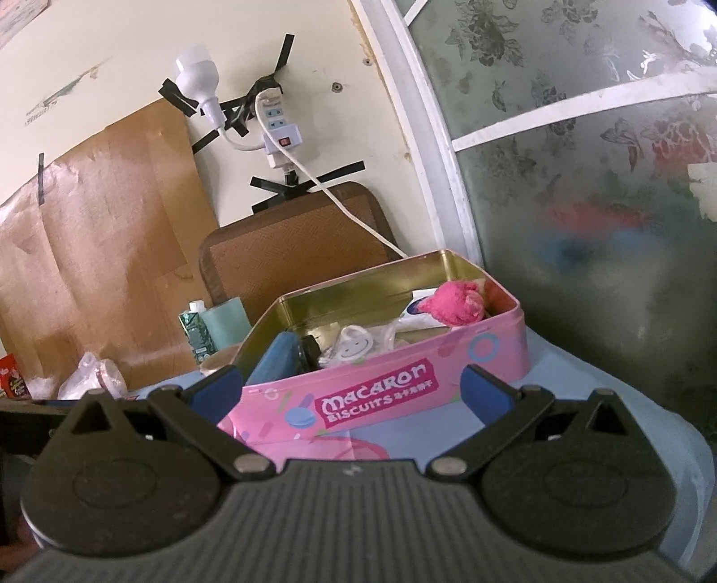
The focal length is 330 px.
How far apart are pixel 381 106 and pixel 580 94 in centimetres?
44.8

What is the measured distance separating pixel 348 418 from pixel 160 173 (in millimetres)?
570

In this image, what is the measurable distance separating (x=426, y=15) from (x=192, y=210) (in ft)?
1.898

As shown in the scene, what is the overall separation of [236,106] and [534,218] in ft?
1.919

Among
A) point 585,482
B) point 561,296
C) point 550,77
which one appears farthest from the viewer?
point 561,296

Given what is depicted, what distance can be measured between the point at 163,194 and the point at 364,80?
474mm

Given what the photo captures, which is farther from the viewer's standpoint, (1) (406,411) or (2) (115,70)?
(2) (115,70)

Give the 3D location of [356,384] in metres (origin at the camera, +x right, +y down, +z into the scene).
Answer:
(0.007, 0.083, 0.283)

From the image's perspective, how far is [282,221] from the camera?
615 mm

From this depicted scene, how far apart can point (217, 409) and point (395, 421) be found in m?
0.219

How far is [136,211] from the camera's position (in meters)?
0.565

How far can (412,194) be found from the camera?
676 millimetres

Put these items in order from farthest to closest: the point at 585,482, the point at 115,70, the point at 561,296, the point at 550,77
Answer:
the point at 115,70 → the point at 561,296 → the point at 550,77 → the point at 585,482

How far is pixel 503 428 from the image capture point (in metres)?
0.067

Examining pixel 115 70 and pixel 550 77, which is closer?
pixel 550 77

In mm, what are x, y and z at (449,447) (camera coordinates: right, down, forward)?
(80, 126, 237)

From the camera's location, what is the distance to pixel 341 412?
0.293m

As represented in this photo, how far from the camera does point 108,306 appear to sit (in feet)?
1.966

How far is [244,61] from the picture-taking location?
0.562 metres

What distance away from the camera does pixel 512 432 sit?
65 millimetres

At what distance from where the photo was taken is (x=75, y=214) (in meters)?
0.540

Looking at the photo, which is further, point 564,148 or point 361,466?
point 564,148

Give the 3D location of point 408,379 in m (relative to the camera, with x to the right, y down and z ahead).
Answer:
(0.052, 0.078, 0.280)
